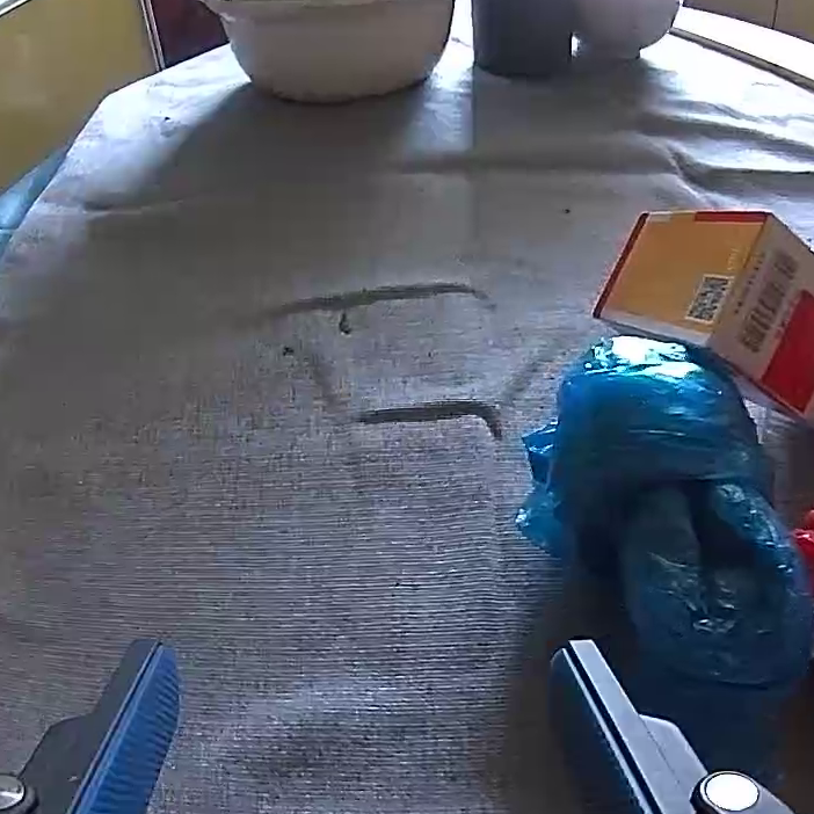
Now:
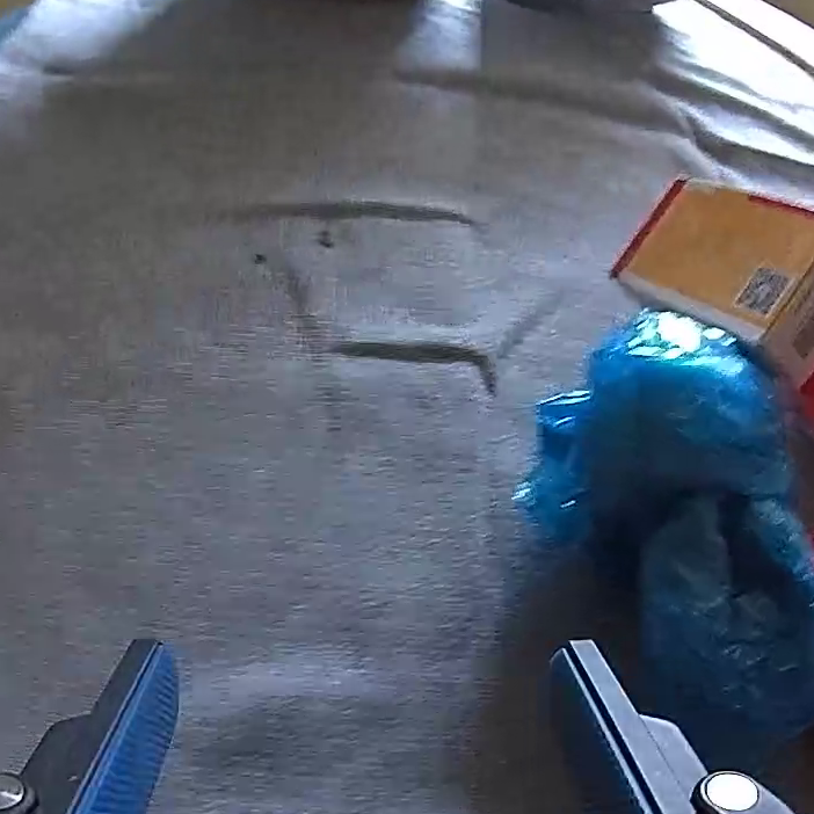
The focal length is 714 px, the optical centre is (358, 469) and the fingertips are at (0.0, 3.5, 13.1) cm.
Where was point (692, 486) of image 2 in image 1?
[649, 481]
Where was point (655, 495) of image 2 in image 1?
[618, 495]
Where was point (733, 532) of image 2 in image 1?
[700, 518]
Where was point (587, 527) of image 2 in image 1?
[571, 536]
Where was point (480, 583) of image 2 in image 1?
[496, 602]
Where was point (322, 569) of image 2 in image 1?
[356, 605]
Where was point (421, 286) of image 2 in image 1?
[430, 355]
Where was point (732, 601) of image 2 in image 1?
[704, 579]
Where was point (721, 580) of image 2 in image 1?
[692, 561]
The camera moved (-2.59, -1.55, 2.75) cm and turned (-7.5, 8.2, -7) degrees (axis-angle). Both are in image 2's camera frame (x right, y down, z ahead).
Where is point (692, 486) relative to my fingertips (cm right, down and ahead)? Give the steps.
Same point in image 1: (649, 481)
Lens distortion: large, but it has little effect on this depth
With the camera's turn undone = (649, 481) rotated by (7.5, -8.2, 7) degrees = (539, 417)
Shift in x = 539 - 692 = -153 px
Pixels from centre = 539 - 358 = 181 px
Depth = (focal length * move right - pixels from centre * move ahead) / shift = (714 * (-2.59) - 181 * 2.75) / (-153) = (-1849.26 - 497.75) / (-153) = -2347.01 / (-153) = 15.3 cm
Right of the camera: about 7.7 cm
Down from the camera: about 0.4 cm
Offset = (right, down, depth) - fingertips = (7.7, 0.4, 15.3) - (0.0, 3.5, 13.1) = (7.7, -3.1, 2.2) cm
Between the fingers? no
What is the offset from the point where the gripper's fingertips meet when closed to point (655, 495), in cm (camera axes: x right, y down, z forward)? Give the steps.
Same point in image 1: (618, 495)
Lens distortion: large, but it has little effect on this depth
With the camera's turn undone = (618, 495) rotated by (7.5, -8.2, 7) degrees = (508, 426)
Shift in x = 508 - 655 = -147 px
Pixels from centre = 508 - 358 = 150 px
Depth = (focal length * move right - pixels from centre * move ahead) / shift = (714 * (-2.59) - 150 * 2.75) / (-147) = (-1849.26 - 412.5) / (-147) = -2261.76 / (-147) = 15.4 cm
Right of the camera: about 6.8 cm
Down from the camera: about 0.6 cm
Offset = (right, down, depth) - fingertips = (6.8, 0.6, 15.4) - (0.0, 3.5, 13.1) = (6.8, -2.9, 2.3) cm
Between the fingers? no
